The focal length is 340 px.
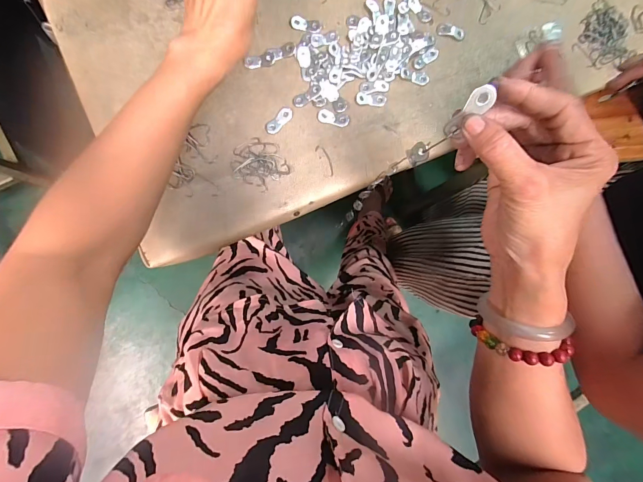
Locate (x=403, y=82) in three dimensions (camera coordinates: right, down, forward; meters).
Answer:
(0.104, -0.200, 0.423)

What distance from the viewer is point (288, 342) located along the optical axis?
37.3 centimetres

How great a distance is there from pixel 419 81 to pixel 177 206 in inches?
13.14

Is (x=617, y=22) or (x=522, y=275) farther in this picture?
(x=617, y=22)

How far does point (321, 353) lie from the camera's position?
14.06 inches

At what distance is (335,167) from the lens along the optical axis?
1.331ft

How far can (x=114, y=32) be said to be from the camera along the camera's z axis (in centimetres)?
38.9

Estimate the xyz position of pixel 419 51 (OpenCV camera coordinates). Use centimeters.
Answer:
(12.4, -23.9, 42.4)

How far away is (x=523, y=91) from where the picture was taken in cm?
19.3

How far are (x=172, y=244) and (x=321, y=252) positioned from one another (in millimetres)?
847

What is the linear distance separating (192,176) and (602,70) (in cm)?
54.9

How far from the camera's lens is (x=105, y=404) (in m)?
1.050

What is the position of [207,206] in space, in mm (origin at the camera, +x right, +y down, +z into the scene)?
(-131, -39, 387)

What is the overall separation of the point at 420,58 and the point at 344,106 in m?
0.119

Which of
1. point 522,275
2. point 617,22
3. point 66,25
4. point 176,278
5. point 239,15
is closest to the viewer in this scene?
point 522,275

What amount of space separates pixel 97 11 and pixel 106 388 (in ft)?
3.523

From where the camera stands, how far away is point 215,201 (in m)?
0.388

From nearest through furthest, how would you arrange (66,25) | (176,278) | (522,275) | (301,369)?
(522,275) < (301,369) < (66,25) < (176,278)

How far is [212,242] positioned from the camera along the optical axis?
0.386 metres

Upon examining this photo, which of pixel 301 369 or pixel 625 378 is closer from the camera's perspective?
pixel 625 378

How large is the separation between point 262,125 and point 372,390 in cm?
31.9

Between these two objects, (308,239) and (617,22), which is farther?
(308,239)

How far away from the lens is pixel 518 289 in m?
0.234
